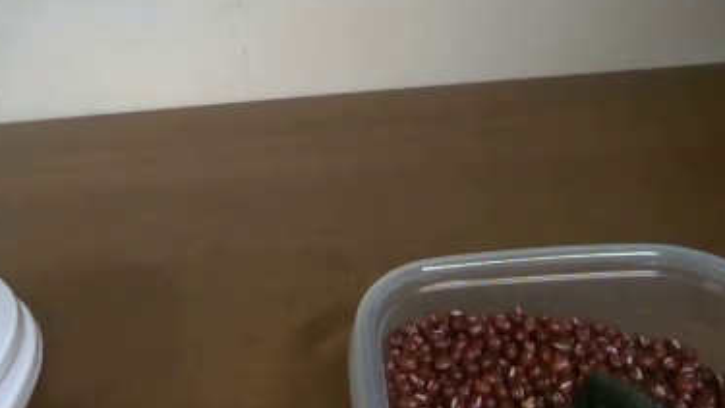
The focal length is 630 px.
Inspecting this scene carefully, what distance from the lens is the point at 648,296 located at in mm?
280

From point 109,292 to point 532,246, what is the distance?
0.265 m

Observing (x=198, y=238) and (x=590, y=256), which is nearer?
(x=590, y=256)

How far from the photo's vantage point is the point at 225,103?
0.621 meters

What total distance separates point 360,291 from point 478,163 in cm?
17.1

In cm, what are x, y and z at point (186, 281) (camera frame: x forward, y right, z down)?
(38.8, -11.1, 4.9)

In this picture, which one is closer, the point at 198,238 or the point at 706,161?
the point at 198,238

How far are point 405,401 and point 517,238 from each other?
0.198m

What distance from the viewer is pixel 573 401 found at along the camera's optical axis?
0.249 m

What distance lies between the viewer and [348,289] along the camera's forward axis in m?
0.378

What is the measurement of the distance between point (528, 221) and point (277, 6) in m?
0.305

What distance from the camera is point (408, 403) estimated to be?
23.9 cm

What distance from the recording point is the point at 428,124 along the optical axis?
1.820 ft

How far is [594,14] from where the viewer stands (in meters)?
0.601

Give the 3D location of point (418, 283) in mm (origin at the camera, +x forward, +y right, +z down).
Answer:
(272, 22, 33)

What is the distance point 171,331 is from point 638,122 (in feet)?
1.329

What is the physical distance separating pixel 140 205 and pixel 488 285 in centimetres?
29.2

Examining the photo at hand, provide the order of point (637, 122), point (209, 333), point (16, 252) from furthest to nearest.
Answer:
point (637, 122), point (16, 252), point (209, 333)

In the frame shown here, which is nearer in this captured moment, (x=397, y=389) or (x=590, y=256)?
(x=397, y=389)

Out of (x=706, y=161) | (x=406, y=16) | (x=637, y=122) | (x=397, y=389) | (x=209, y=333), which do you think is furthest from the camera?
(x=406, y=16)

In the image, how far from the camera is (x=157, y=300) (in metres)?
0.373

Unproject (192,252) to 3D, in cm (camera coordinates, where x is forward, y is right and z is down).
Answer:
(41.4, -11.5, 3.3)

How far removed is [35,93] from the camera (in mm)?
599
